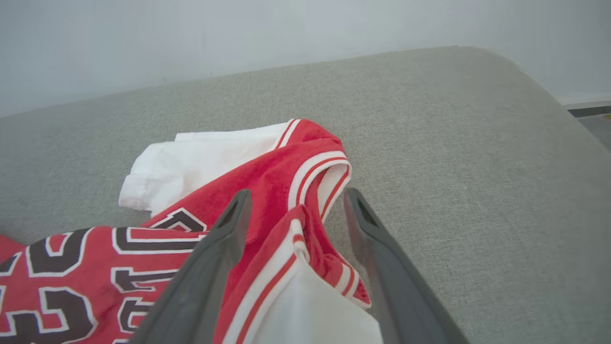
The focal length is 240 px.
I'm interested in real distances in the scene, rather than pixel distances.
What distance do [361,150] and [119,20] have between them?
486 millimetres

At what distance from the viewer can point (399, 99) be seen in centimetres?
26.6

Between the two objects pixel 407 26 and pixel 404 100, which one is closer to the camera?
pixel 404 100

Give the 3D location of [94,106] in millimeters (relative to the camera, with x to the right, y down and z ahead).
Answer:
(-295, -117, 310)

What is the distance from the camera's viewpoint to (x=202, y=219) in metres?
0.17

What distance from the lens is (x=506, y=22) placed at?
42.3 cm

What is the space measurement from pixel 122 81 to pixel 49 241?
47.5 cm

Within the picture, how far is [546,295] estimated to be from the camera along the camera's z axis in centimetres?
15.2

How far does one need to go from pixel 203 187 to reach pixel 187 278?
119 millimetres

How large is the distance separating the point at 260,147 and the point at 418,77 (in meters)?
0.23

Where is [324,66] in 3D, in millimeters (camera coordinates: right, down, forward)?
(25, -173, 323)

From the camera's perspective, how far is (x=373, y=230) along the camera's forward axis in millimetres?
85

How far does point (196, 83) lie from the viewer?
1.056 feet

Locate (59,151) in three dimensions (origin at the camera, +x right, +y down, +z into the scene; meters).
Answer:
(-0.287, -0.045, 0.257)

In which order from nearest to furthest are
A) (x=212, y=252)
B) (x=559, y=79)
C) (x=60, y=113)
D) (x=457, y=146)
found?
1. (x=212, y=252)
2. (x=457, y=146)
3. (x=60, y=113)
4. (x=559, y=79)

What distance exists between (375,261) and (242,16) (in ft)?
1.57

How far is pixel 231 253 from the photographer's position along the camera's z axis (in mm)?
84

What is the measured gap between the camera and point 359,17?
1.351 feet

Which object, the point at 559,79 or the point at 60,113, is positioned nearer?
the point at 60,113

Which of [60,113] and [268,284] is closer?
[268,284]

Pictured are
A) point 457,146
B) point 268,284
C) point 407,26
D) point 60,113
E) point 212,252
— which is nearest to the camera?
point 212,252

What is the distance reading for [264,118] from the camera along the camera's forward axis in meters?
0.26

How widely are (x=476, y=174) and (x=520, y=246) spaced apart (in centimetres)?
6.7
